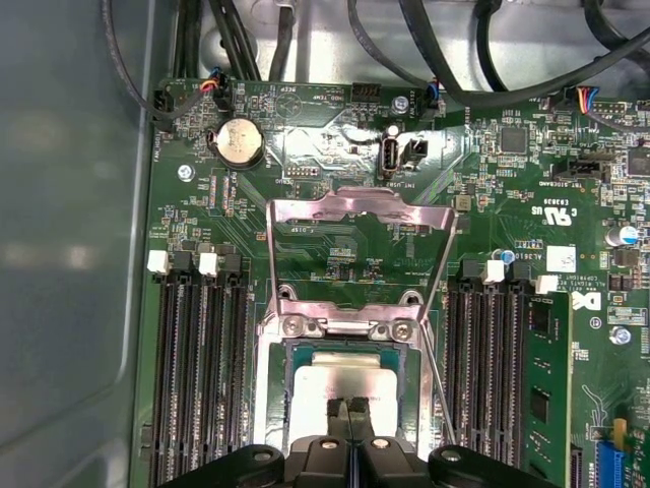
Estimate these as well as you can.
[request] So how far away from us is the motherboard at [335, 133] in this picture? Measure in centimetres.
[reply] 18.2 cm.
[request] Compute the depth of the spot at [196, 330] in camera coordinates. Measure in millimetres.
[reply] 174 mm.
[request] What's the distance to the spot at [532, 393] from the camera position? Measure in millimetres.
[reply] 164 mm.
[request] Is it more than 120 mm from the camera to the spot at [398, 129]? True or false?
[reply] True.
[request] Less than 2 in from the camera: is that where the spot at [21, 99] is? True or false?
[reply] False.
